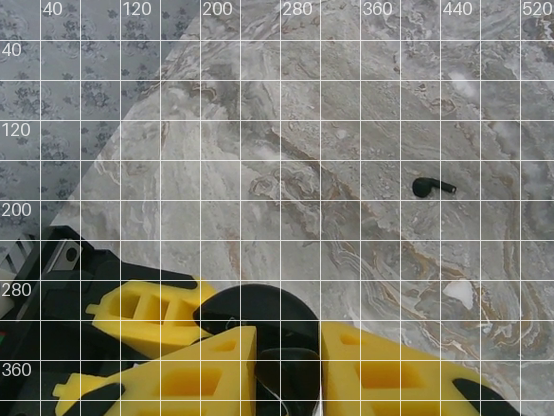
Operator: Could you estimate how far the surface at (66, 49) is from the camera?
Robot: 0.534m
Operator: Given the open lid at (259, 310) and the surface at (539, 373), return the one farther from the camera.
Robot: the surface at (539, 373)
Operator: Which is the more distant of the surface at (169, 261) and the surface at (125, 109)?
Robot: the surface at (125, 109)
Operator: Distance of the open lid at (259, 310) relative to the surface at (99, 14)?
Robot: 0.592m
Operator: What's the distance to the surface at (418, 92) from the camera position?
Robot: 0.336m
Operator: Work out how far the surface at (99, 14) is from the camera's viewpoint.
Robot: 0.541m
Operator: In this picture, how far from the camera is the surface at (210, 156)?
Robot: 0.447m
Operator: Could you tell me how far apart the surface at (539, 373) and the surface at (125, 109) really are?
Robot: 0.647m
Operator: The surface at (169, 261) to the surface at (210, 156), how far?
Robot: 0.131m
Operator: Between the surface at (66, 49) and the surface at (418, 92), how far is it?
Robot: 0.494m
